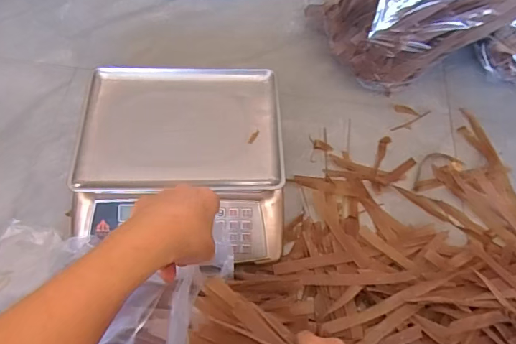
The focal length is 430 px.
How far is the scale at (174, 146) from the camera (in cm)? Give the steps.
Endpoints: (70, 173), (284, 172)
True span ≈ 36.3 cm
Span in the image = √((284 − 70)² + (173 − 172)²) = 214 px
Distance = focal length × true span / span in the image = 430 × 36.3 / 214 = 72.9 cm
